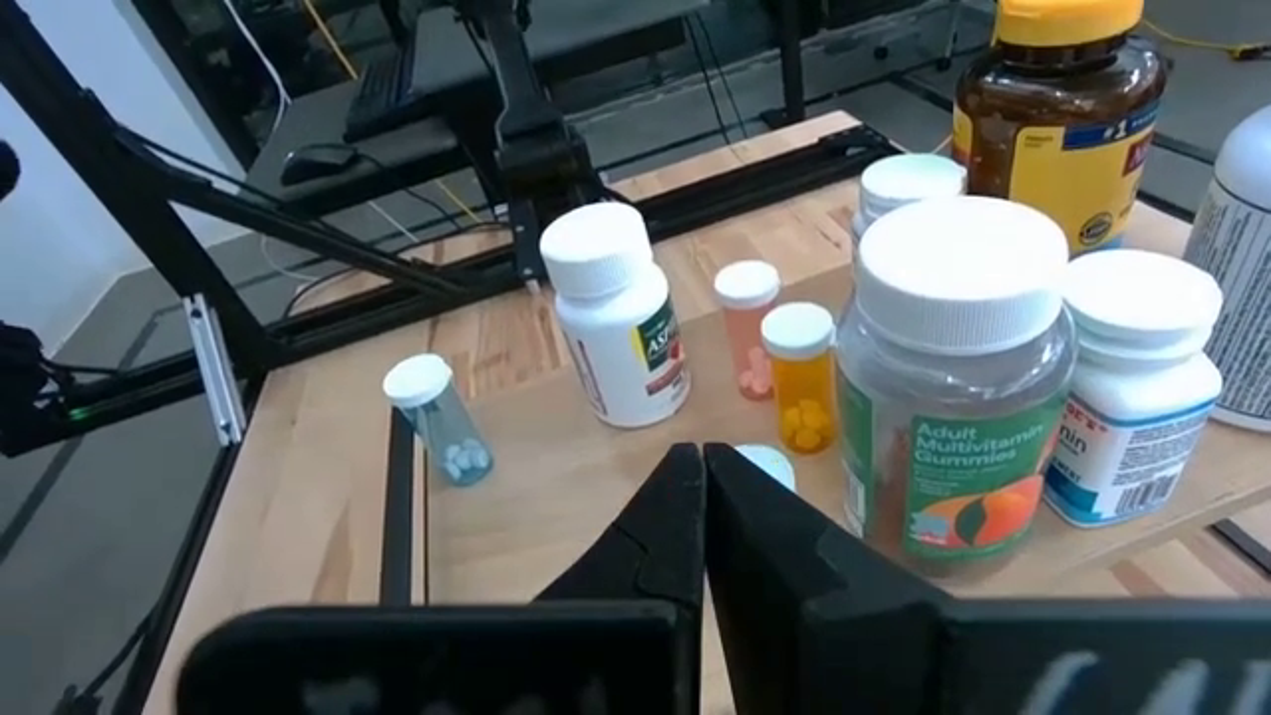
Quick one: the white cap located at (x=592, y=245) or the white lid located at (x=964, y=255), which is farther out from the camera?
white cap

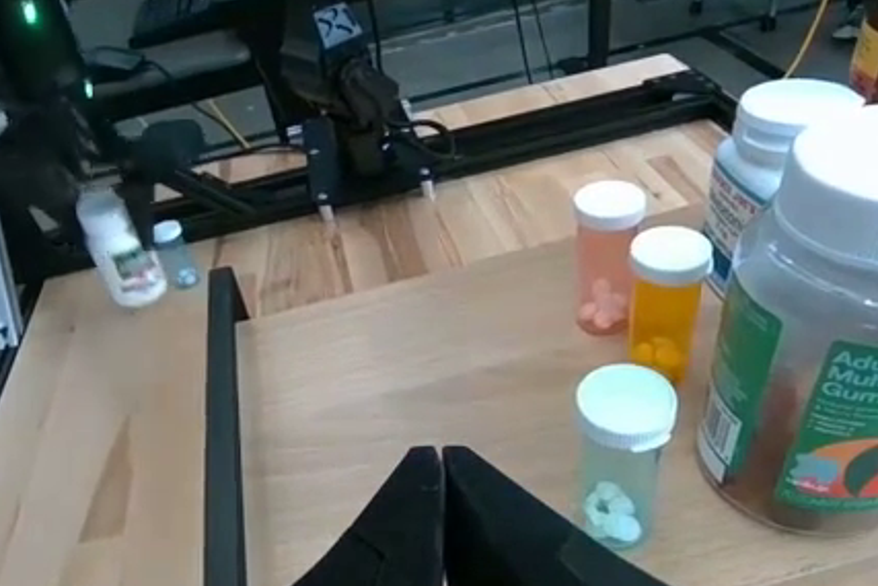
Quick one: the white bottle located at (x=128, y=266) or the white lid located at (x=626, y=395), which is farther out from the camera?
white bottle

